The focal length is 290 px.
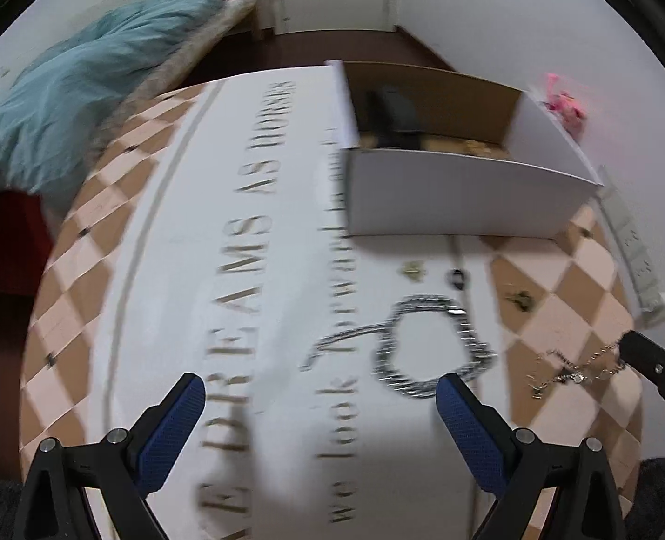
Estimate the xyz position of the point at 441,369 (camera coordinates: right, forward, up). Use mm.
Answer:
(60, 142, -53)

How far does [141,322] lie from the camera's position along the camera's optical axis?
152mm

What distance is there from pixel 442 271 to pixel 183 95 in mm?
387

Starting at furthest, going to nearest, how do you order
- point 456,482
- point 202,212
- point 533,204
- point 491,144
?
point 491,144 → point 202,212 → point 533,204 → point 456,482

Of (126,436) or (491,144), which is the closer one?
(126,436)

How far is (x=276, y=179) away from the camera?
0.677 ft

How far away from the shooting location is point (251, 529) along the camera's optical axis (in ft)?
0.321

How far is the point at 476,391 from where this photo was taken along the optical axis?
13.4cm

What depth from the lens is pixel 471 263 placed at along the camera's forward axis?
17.3 cm

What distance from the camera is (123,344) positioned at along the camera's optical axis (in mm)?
145

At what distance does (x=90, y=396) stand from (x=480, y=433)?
21.9 cm

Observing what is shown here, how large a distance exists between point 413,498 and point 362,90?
0.275 metres

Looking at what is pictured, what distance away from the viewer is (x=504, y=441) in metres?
0.061

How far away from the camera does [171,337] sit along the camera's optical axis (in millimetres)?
148

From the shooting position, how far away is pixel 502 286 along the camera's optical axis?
16.5 cm

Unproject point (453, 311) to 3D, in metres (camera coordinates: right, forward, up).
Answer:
(0.072, 0.157, -0.024)

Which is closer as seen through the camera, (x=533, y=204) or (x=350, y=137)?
(x=350, y=137)

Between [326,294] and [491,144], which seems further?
[491,144]

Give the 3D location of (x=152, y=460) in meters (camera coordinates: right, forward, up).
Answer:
(-0.052, 0.057, -0.055)

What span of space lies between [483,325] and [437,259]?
0.167 ft

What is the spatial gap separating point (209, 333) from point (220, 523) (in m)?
0.112

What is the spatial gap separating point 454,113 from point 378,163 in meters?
0.153

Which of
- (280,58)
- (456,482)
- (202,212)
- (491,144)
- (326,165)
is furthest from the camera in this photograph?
(280,58)
